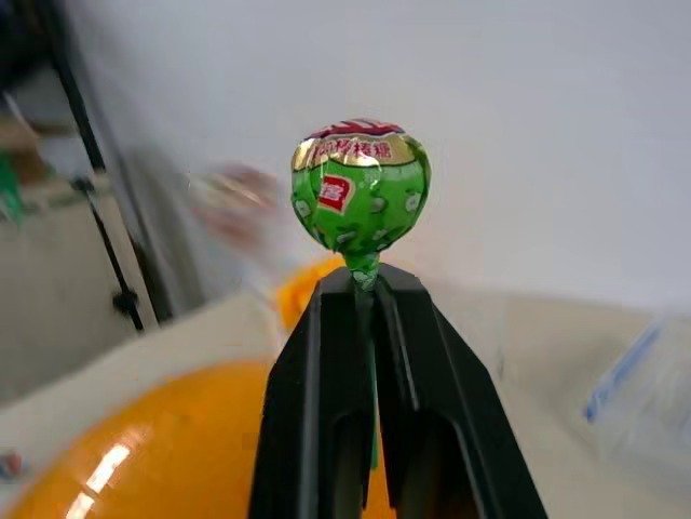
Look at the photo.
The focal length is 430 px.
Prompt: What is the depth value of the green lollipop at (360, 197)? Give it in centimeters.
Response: 7.8 centimeters

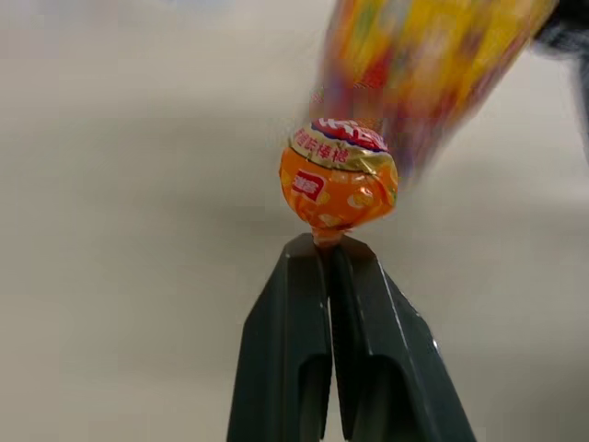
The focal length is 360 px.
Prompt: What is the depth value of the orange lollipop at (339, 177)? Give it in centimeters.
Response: 7.9 centimeters

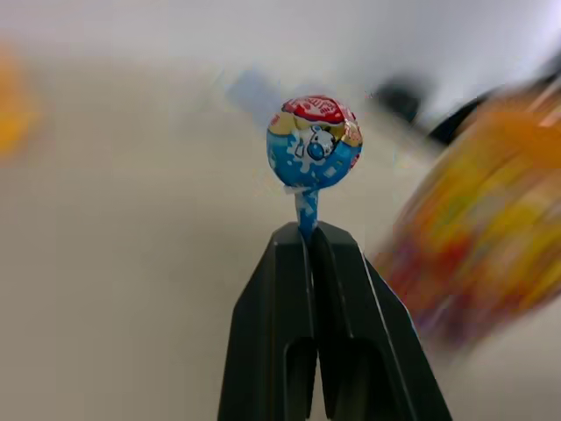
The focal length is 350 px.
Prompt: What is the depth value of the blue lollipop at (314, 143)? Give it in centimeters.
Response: 8.9 centimeters

